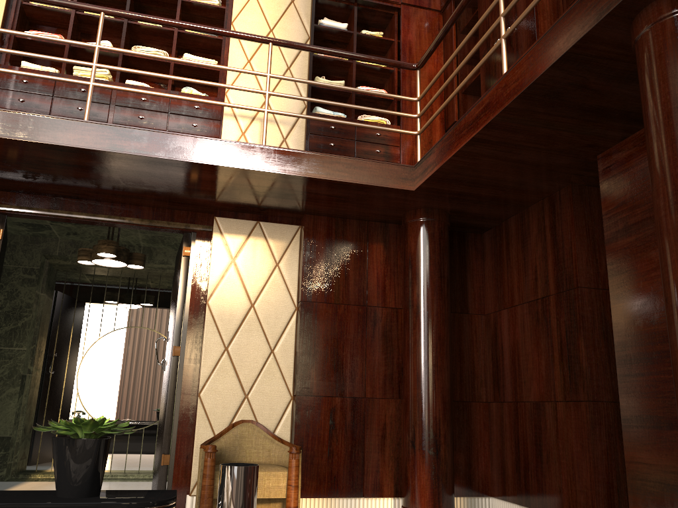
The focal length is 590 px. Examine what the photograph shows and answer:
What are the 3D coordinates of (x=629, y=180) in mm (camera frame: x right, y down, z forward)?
(1227, -311, 2476)

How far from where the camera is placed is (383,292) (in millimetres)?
4050

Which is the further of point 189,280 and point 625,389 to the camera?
point 189,280

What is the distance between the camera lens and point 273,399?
3776mm

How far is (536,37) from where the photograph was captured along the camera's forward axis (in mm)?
3533

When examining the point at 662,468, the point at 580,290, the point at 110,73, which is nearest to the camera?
the point at 662,468

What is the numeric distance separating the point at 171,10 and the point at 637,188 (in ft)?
12.2

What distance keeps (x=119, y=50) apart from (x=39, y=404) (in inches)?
132

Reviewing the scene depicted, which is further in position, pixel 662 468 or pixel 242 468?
pixel 662 468

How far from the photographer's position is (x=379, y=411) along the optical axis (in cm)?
384

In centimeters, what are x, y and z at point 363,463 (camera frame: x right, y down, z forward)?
(16, 134, 375)

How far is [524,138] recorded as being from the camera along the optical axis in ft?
9.37

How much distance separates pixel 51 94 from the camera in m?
3.95

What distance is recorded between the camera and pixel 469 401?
4.03 meters

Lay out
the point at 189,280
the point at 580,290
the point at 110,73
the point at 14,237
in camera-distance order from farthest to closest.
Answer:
the point at 14,237, the point at 110,73, the point at 189,280, the point at 580,290

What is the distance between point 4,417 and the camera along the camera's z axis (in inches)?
187

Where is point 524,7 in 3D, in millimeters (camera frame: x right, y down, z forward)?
(1169, -1557, 3708)

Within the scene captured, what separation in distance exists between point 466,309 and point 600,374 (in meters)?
1.19

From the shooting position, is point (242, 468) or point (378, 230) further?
point (378, 230)

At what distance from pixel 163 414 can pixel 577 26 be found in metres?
3.30

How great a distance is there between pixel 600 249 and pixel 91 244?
4.17 meters

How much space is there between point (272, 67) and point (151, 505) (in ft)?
11.5

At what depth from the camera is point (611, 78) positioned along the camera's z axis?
233cm
